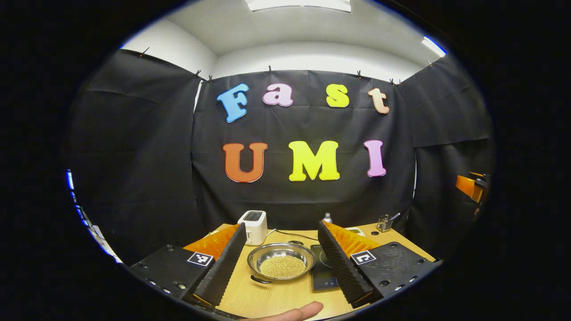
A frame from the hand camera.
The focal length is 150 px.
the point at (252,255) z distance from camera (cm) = 45.9
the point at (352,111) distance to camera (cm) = 93.3
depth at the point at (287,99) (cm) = 98.3
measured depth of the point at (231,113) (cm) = 98.2
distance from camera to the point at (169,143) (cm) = 74.9
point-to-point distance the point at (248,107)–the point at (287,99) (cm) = 30.7
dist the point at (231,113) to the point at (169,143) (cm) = 53.6
